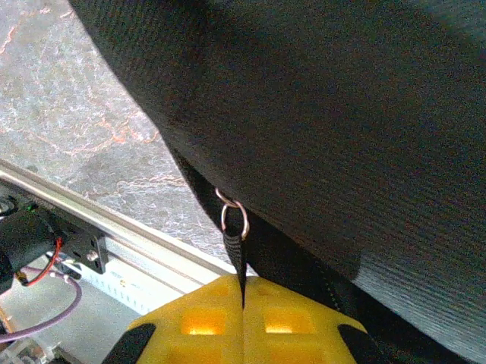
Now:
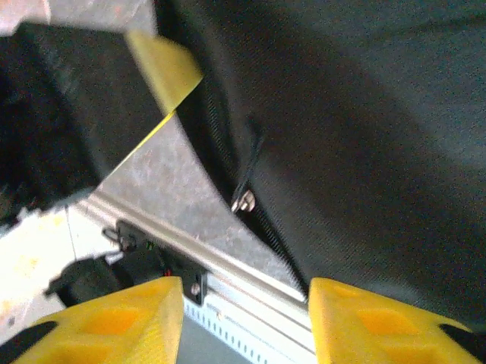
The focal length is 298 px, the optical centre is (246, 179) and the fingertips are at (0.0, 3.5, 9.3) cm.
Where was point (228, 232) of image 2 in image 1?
[119, 187]
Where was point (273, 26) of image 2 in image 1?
out of view
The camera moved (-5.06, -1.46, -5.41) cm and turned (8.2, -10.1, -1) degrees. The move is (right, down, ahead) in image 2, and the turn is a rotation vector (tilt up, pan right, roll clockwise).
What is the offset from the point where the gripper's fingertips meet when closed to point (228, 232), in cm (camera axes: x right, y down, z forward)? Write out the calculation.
Same point in image 1: (119, 187)
Lens distortion: small
Corrected for the turn = (119, 187) rotated by (-8.2, 10.1, 1) degrees = (176, 227)
Shift in x = 176 − 228 = -52 px
Pixels from centre = 176 − 246 = -70 px
Depth = (focal length × move right − pixels from centre × move ahead) ÷ shift = (298 × (-5.06) − (-70) × (-5.41)) ÷ (-52) = (-1507.88 − 378.7) ÷ (-52) = -1886.58 ÷ (-52) = 36.3 cm
Right of the camera = (x − centre x) × depth ÷ focal length = (228 − 246) × 36.3 ÷ 298 = -2.2 cm
Down from the camera = (y − centre y) × depth ÷ focal length = (232 − 179) × 36.3 ÷ 298 = 6.5 cm
From the fingertips = (right, down, depth) − fingertips = (-2.2, 6.5, 36.3) − (0.0, 3.5, 9.3) = (-2.2, 3.0, 27.0) cm
Between the fingers? no
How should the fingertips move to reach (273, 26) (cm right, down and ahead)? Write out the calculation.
Same point in image 1: out of view, so can't triangulate
Estimated depth ≈ 13.3 cm
Right of the camera = (x − centre x) × depth ÷ focal length = (273 − 246) × 13.3 ÷ 298 = 1.2 cm
Down from the camera = (y − centre y) × depth ÷ focal length = (26 − 179) × 13.3 ÷ 298 = -6.8 cm
From the fingertips = (right, down, depth) − fingertips = (1.2, -6.8, 13.3) − (0.0, 3.5, 9.3) = (1.2, -10.3, 4.0) cm
Between the fingers? no
